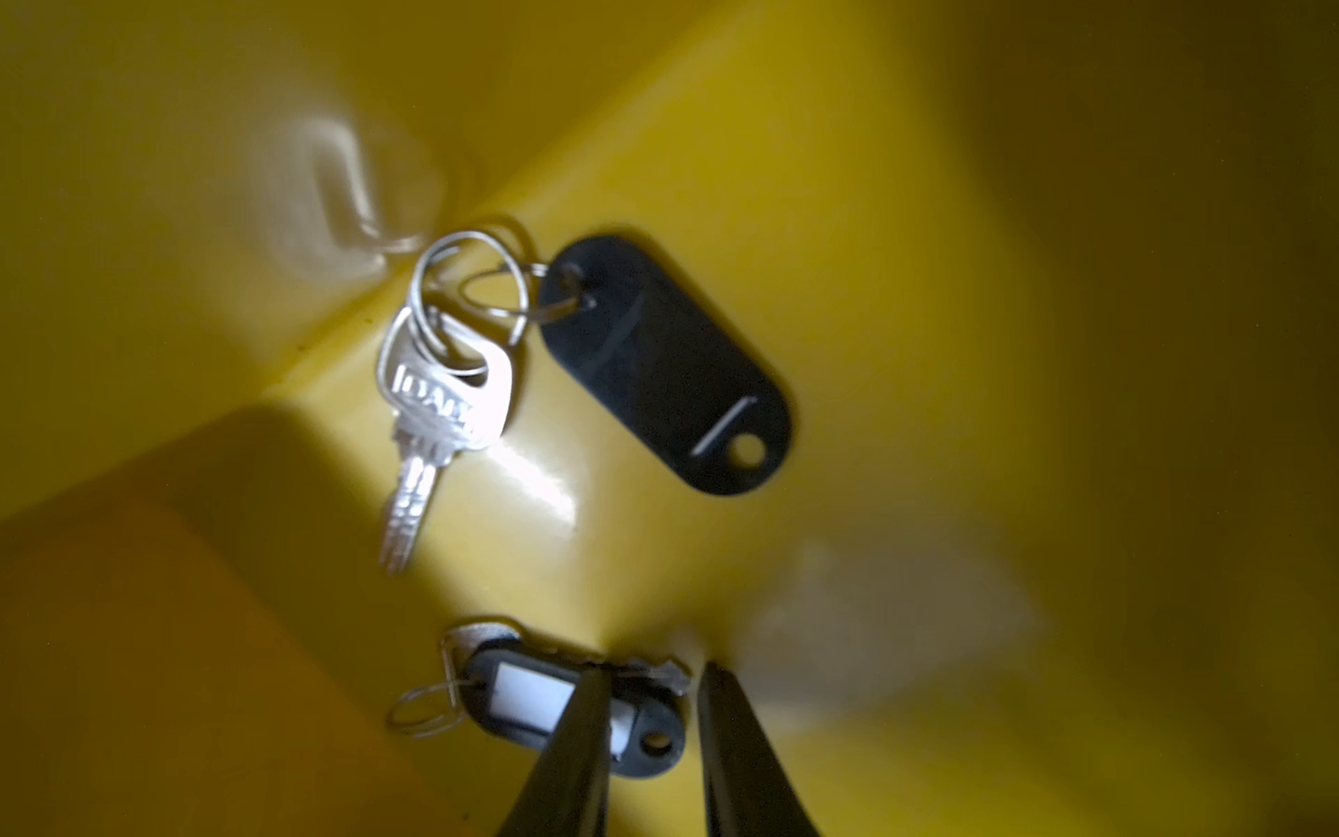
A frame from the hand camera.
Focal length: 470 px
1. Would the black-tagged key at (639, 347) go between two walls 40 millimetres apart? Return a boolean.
true
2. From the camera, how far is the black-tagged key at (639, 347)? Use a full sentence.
The distance between the camera and the black-tagged key at (639, 347) comes out to 78 millimetres.
